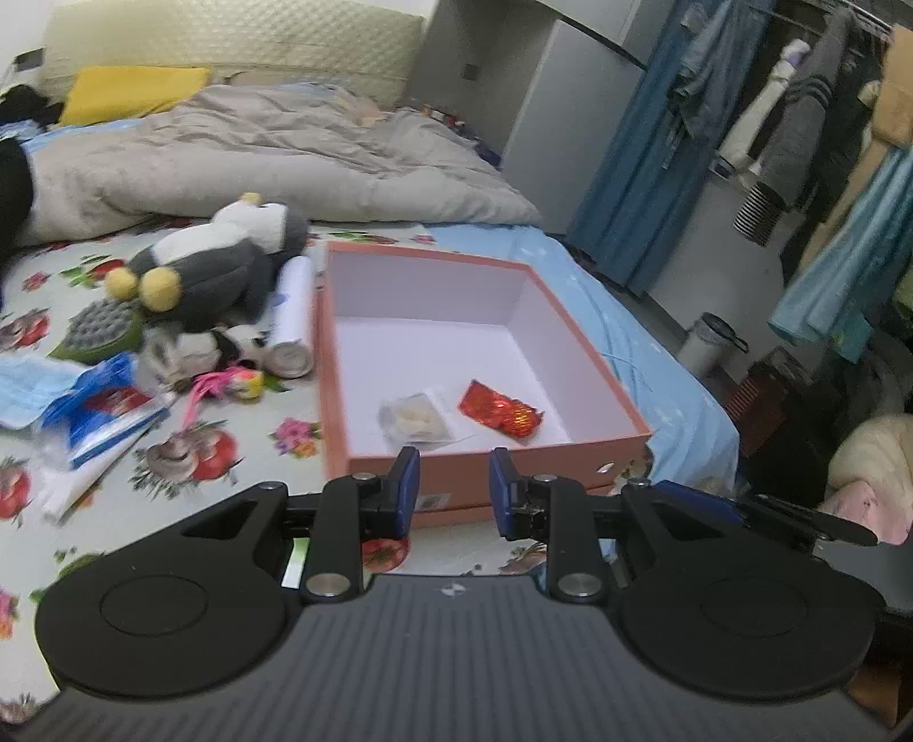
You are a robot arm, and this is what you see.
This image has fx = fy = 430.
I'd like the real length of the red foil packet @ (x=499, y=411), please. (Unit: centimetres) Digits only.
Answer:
10.0
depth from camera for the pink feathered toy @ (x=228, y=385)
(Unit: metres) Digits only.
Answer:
0.423
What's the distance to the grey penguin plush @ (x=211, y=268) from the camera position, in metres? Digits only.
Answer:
0.430
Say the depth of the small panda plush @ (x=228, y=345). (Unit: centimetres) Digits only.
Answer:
42.6
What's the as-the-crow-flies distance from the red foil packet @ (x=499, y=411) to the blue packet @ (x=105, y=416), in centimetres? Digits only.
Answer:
45.7
